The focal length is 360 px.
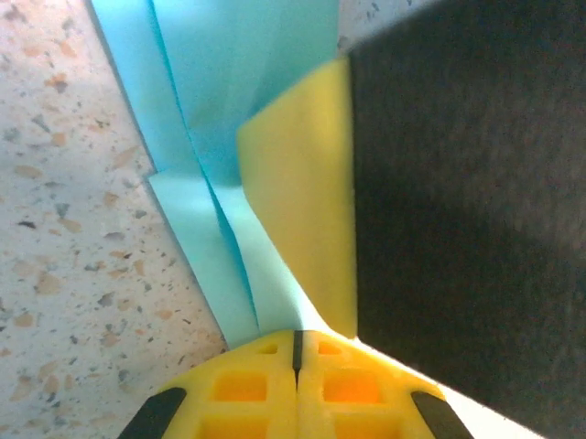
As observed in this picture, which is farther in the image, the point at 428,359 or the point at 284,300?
the point at 284,300

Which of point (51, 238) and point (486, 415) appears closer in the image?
point (51, 238)

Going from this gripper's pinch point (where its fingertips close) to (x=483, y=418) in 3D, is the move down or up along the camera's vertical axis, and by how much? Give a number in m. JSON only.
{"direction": "down", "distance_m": 0.059}

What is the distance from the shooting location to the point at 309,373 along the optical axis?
0.068 metres

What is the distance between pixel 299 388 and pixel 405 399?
1.8cm

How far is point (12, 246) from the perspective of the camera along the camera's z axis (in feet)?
0.192

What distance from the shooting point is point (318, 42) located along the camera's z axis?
8.0 centimetres

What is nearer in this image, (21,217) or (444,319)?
(444,319)

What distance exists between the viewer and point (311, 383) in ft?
0.210

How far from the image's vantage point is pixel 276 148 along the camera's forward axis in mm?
50

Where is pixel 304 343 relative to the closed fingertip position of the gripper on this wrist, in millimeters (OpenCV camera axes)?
(1, -6, -12)

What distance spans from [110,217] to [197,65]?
3.3 centimetres

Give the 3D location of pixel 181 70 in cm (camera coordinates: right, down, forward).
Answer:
(-2.1, -2.8, 6.6)

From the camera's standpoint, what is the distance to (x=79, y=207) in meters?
0.063

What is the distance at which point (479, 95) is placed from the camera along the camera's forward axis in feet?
0.096

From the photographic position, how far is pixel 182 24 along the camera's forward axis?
65 millimetres

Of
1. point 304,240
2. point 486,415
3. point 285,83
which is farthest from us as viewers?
point 486,415

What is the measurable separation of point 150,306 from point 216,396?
2.2cm

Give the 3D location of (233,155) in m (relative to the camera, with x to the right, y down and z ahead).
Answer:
(-0.012, -0.013, 0.074)

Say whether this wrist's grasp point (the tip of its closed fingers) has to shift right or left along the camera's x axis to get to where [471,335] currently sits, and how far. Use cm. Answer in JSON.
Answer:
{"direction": "right", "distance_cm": 1.7}

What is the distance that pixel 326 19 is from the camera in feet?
0.265

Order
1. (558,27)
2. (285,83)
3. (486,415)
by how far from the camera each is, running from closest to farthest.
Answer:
(558,27) → (285,83) → (486,415)

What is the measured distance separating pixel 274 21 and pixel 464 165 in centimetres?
5.9

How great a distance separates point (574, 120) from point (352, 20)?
0.073 meters

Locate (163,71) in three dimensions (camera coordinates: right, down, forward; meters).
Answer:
(-0.024, -0.027, 0.065)

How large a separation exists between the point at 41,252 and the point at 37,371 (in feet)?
0.073

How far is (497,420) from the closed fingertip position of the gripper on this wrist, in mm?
142
